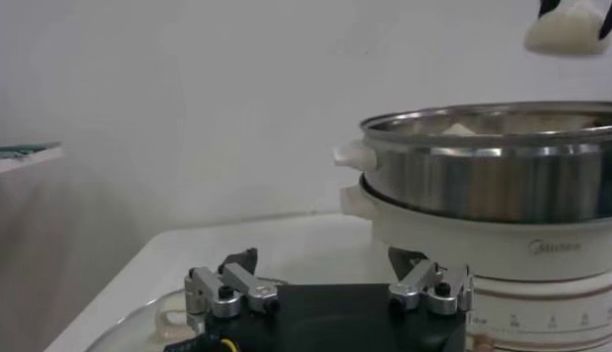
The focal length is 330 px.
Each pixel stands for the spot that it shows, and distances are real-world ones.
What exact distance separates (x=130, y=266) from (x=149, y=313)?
6.34 inches

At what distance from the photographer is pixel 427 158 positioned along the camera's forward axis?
0.922ft

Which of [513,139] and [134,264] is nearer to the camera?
[513,139]

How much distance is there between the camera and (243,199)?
69.7 centimetres

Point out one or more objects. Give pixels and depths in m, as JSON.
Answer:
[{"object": "held bun", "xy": [567, 34], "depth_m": 0.334}, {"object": "pot", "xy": [493, 181], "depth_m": 0.255}]

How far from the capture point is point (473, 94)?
0.65 m

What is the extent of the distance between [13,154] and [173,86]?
0.27 metres

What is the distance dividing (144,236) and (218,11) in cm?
48.7

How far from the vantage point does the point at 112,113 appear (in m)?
0.64

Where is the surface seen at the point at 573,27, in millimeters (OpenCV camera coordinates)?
(274, -152, 330)

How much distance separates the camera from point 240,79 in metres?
0.63

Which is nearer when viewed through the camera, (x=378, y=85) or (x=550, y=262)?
(x=550, y=262)

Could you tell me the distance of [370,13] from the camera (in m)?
0.60

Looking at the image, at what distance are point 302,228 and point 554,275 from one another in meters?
0.44

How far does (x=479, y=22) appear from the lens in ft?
2.02

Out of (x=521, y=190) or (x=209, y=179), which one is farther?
(x=209, y=179)

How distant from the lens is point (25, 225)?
69.4 centimetres

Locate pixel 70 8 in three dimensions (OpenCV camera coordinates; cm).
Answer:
(-42.7, -30.2, 58.6)
